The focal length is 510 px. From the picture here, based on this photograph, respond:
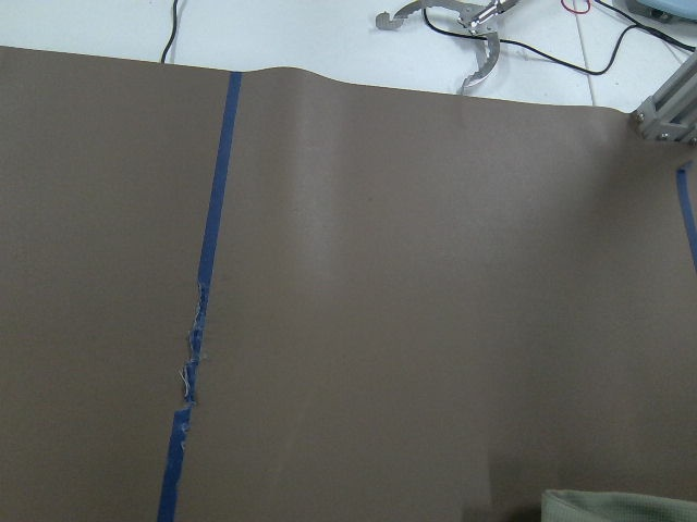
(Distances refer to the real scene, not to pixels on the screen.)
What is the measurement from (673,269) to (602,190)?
0.085 metres

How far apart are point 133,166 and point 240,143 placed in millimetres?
84

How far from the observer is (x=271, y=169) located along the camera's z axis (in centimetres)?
40.7

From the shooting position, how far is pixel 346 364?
1.156 feet

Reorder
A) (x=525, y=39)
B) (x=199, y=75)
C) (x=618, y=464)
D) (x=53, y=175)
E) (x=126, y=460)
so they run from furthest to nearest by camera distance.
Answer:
(x=525, y=39) > (x=199, y=75) > (x=53, y=175) > (x=618, y=464) > (x=126, y=460)

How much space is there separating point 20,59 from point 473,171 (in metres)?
0.391

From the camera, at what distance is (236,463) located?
32.0 cm

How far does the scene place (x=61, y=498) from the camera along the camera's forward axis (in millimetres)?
302

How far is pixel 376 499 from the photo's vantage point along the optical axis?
12.64 inches

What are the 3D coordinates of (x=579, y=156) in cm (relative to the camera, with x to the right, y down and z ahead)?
(20.4, -9.5, 44.7)

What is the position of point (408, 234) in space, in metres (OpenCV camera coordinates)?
(0.047, -0.023, 0.397)

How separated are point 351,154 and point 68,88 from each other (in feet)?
0.783

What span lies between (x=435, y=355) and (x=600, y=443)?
0.129m

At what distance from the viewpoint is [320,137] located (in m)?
0.424

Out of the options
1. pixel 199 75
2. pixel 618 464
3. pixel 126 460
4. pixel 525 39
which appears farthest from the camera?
pixel 525 39

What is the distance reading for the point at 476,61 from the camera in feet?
2.032

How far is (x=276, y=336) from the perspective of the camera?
0.354 meters

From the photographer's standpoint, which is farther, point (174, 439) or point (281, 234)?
point (281, 234)

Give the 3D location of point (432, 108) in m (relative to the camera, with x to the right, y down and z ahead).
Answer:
(0.074, -0.138, 0.449)

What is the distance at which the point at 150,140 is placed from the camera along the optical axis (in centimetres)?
40.4

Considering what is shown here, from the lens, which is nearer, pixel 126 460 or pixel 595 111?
pixel 126 460

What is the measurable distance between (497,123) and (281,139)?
0.628 ft

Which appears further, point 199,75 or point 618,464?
point 199,75
